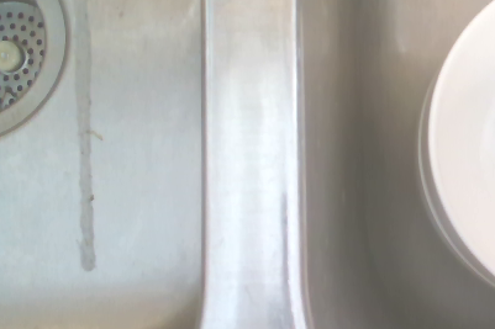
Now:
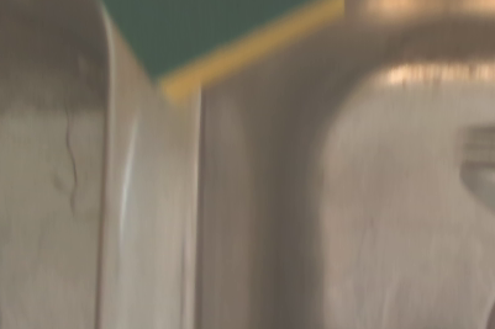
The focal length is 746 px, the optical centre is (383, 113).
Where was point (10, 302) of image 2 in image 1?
out of view
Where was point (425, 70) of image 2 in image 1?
out of view
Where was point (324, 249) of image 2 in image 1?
out of view
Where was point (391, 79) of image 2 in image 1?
out of view
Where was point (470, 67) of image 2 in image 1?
out of view
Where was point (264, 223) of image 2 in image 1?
out of view
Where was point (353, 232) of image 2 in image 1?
out of view
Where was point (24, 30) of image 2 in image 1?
out of view
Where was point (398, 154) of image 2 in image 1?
out of view
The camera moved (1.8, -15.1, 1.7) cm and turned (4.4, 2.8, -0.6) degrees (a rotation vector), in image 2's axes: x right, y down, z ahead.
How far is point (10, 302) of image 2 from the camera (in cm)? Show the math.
Match in image 1: out of view, so can't triangulate
Estimated depth ≈ 40.0 cm
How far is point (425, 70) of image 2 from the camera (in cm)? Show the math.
Match in image 1: out of view, so can't triangulate
Estimated depth ≈ 42.7 cm
